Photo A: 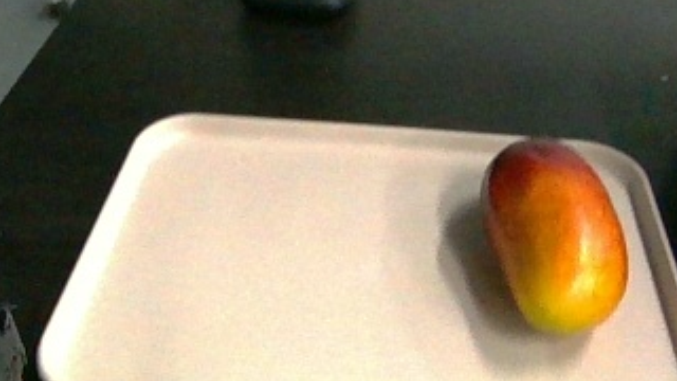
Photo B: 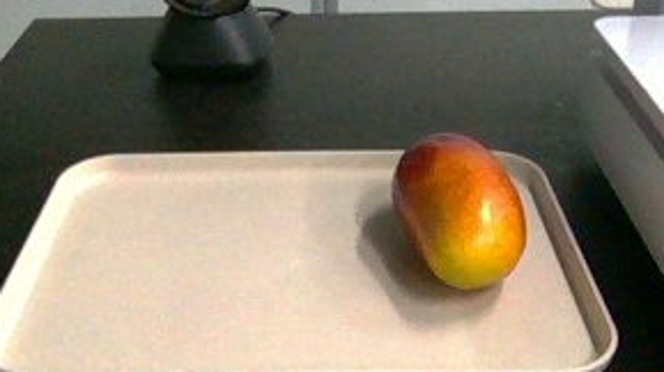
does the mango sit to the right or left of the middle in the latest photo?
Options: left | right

right

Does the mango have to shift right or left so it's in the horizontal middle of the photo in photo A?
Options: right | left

left

